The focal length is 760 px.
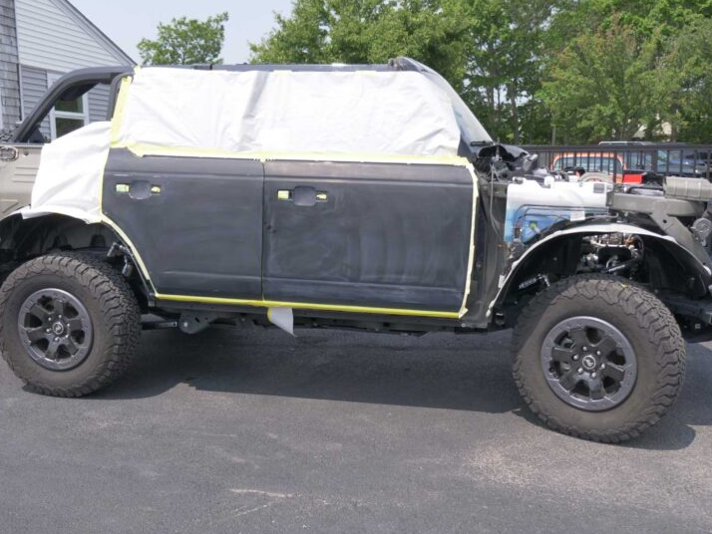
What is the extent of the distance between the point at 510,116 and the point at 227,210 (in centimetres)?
4927

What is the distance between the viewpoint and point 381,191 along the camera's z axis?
14.0 feet

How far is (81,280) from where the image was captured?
471 cm

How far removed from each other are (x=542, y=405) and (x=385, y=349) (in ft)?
6.92

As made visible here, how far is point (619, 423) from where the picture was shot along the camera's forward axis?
4006 mm

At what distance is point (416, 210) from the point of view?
4.22 meters

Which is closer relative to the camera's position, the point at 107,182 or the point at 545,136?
the point at 107,182

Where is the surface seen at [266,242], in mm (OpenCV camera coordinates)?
(-522, -143, 4470)

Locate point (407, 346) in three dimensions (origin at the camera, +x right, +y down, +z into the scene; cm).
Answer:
(42, 65, 621)

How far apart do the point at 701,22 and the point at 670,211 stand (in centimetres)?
4468

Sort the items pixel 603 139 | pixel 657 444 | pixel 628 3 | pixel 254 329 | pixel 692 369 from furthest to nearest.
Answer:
1. pixel 628 3
2. pixel 603 139
3. pixel 254 329
4. pixel 692 369
5. pixel 657 444

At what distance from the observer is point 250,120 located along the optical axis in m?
4.61

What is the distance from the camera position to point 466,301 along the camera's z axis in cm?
427

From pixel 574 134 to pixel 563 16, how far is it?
1066 centimetres

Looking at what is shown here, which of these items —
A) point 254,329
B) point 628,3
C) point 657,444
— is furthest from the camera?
point 628,3

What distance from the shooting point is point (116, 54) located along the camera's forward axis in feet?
62.4

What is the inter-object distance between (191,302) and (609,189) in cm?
257

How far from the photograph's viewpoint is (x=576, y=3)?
165ft

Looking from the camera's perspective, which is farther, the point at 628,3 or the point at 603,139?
the point at 628,3

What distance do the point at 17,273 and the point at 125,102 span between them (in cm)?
127

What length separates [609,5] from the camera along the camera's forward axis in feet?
166

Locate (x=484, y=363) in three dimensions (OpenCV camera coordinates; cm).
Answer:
(96, 72, 570)

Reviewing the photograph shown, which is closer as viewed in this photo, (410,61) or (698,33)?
(410,61)
